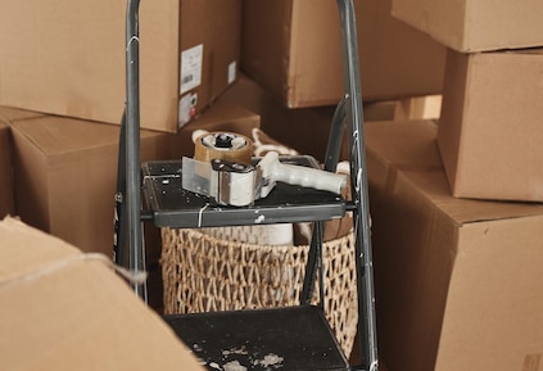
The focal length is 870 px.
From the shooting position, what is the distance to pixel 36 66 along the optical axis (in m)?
1.98

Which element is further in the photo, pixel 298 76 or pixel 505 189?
pixel 298 76

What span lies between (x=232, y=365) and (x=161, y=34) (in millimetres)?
843

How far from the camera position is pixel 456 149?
179cm

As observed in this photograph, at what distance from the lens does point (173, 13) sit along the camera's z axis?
184 cm

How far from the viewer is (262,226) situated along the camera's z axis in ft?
5.67

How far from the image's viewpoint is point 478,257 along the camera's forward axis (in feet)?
5.84

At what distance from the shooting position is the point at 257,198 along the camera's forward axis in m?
1.26

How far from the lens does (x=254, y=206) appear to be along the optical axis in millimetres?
1232

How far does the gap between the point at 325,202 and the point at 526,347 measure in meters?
0.87

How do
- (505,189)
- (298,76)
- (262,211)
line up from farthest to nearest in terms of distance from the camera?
1. (298,76)
2. (505,189)
3. (262,211)

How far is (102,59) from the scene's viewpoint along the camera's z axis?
6.31ft

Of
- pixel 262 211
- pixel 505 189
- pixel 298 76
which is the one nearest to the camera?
pixel 262 211

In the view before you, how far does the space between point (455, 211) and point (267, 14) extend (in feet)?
2.56

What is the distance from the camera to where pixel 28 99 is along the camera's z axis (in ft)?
6.67

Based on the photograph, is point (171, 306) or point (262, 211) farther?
point (171, 306)

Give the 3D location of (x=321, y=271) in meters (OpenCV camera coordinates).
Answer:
(0.09, 0.16, 1.60)

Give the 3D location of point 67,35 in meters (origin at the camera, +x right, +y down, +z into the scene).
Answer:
(-0.46, -0.34, 1.92)

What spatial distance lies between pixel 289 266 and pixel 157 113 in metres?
0.49

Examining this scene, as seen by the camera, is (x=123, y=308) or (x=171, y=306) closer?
(x=123, y=308)

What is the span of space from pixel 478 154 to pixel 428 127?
0.42m

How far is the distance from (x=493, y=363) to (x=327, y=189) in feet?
2.73

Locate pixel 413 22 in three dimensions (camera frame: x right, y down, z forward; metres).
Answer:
(0.30, -0.34, 1.83)
